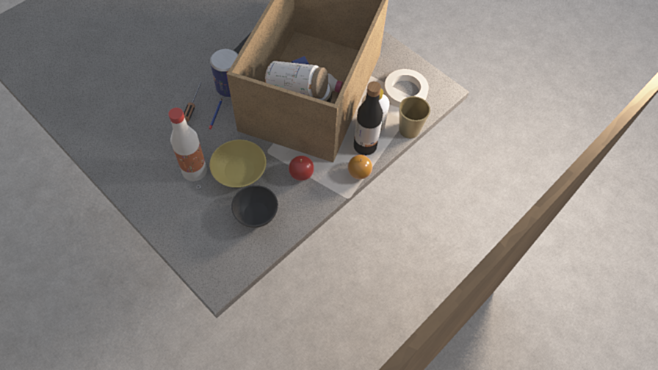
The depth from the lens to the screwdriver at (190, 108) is 1.5 m.
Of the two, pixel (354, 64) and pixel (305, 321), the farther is pixel (305, 321).
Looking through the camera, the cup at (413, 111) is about 1.5 m away.
